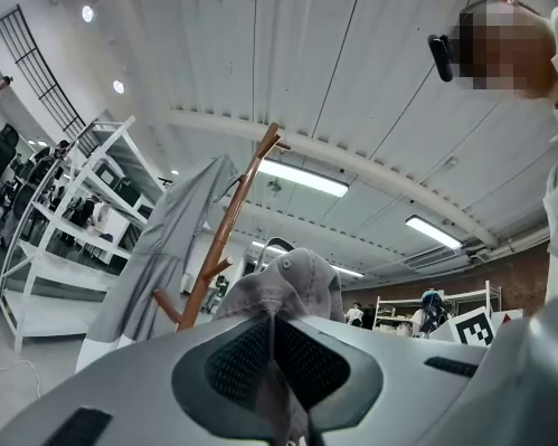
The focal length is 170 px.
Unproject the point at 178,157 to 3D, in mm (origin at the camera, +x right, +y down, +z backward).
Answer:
(-1802, -1205, -2648)

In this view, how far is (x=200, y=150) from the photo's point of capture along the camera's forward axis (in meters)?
2.565

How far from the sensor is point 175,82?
1.518 metres

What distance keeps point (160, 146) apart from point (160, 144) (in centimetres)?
6.7

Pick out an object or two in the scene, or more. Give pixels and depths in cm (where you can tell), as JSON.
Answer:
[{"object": "rack", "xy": [224, 226], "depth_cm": 40.9}, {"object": "cap", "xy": [287, 285]}]

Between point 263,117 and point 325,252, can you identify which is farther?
point 325,252

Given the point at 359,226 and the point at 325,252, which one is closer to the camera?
the point at 359,226

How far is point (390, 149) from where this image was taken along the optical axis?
5.437ft

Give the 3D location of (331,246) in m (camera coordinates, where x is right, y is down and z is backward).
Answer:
(1.376, 0.612, -4.309)

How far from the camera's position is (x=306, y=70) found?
122.3 cm

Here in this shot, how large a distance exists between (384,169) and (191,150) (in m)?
2.978

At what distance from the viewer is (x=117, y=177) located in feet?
3.855

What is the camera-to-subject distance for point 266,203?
3548mm

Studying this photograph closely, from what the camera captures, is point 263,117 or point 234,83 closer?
point 234,83

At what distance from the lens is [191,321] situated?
1.010 ft

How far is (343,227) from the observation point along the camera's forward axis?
134.91 inches

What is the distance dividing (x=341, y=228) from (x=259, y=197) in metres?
1.844

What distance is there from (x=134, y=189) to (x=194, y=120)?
46.38 inches
